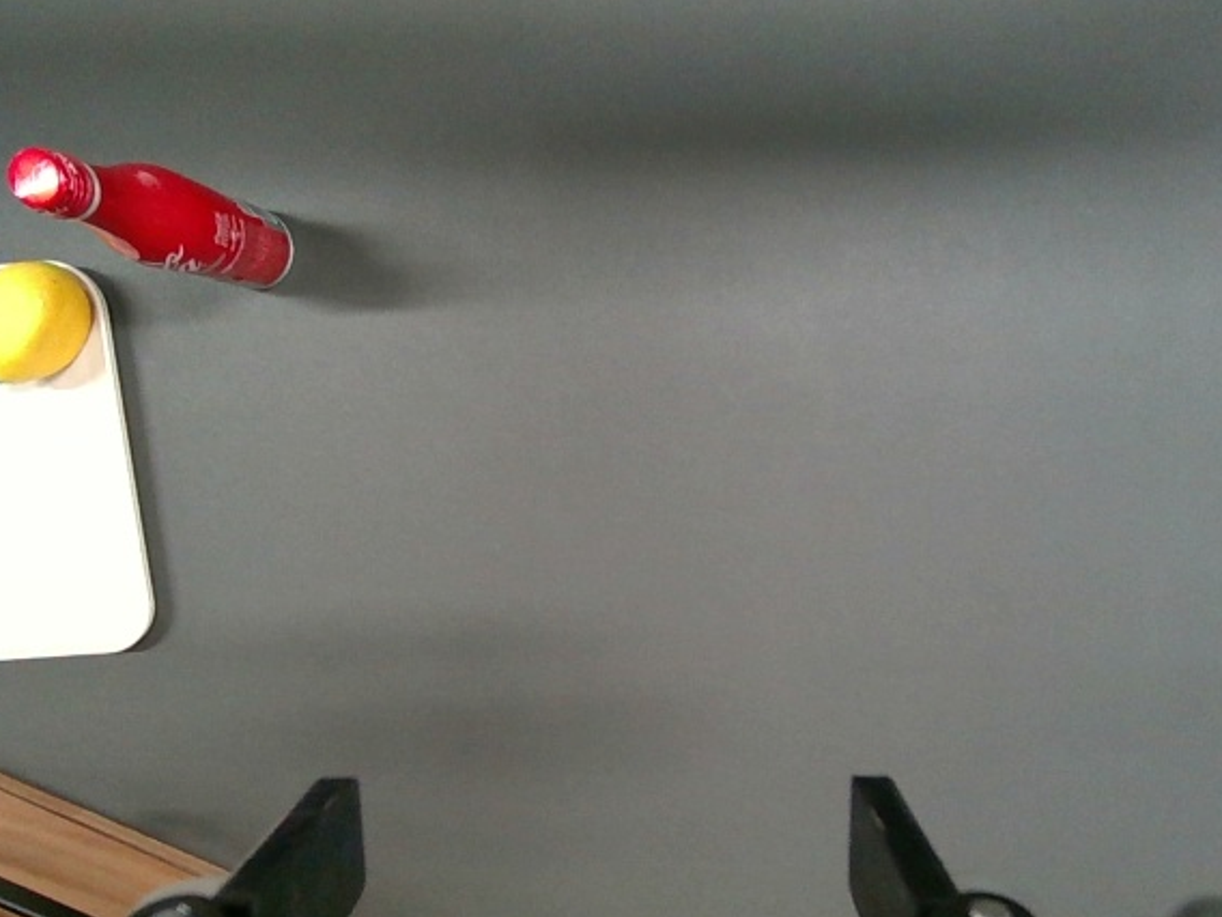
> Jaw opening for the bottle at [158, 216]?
about 49 millimetres
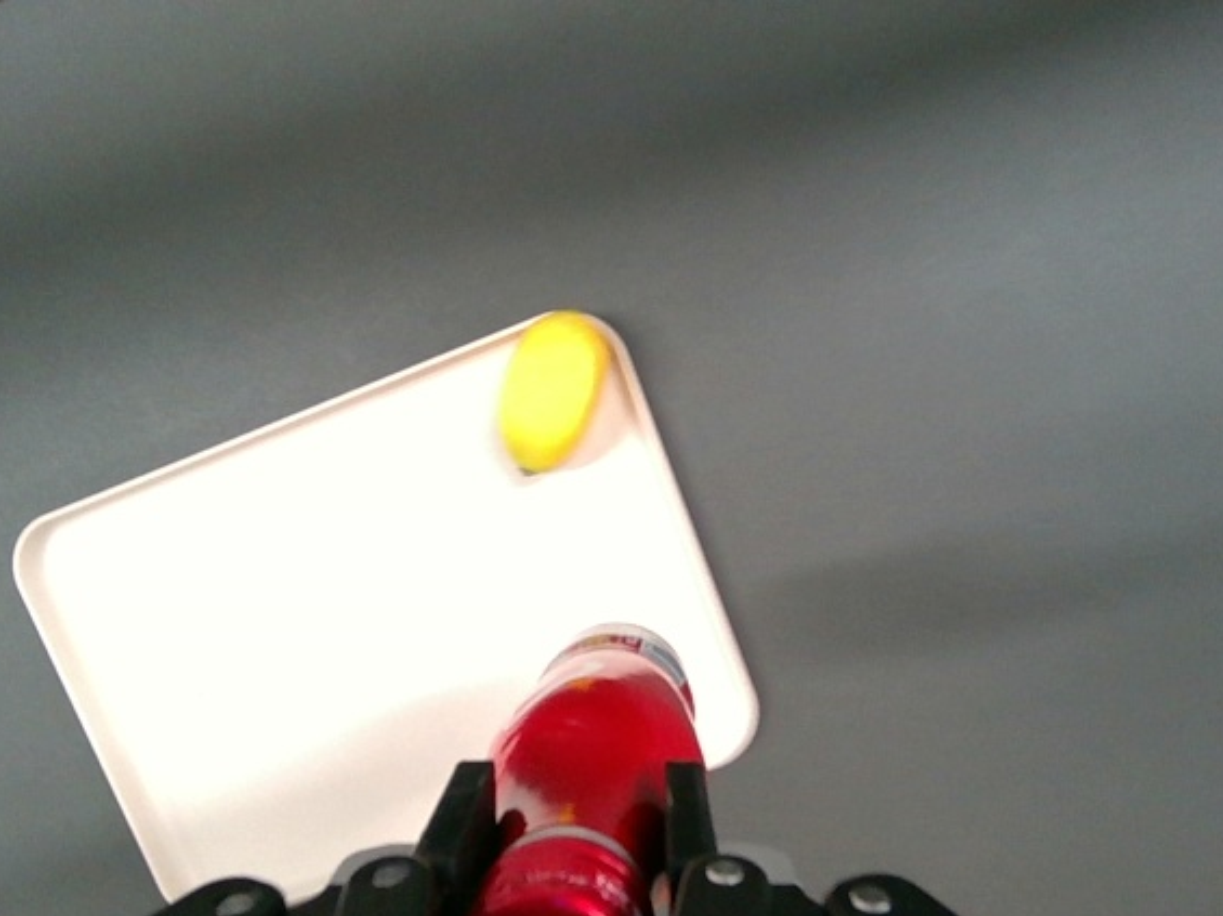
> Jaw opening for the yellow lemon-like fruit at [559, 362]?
about 46 millimetres
